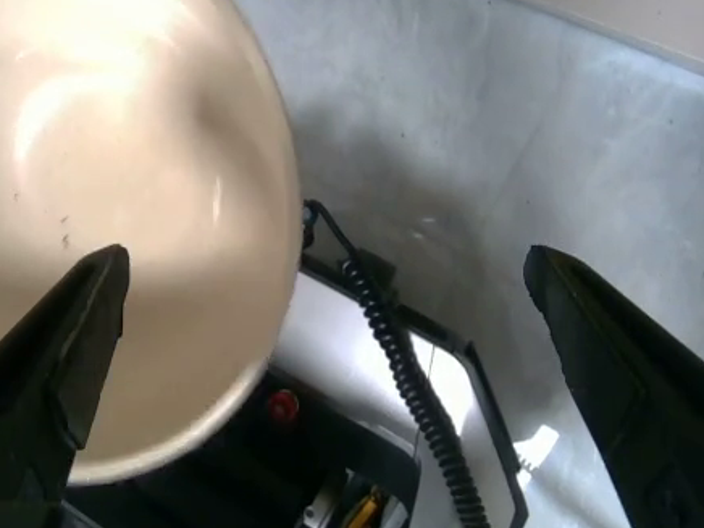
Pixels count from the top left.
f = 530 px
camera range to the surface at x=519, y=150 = 62cm
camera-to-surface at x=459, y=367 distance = 40cm
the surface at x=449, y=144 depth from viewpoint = 64cm
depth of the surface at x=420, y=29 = 61cm
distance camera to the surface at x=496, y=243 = 65cm
